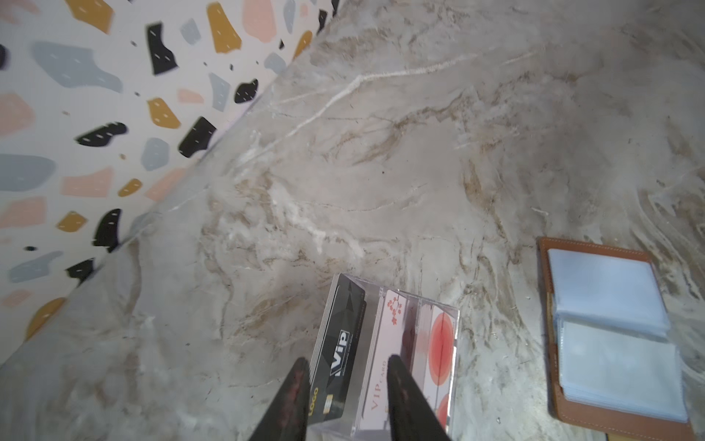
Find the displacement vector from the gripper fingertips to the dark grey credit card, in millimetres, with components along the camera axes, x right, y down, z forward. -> [-8, 34, 86]
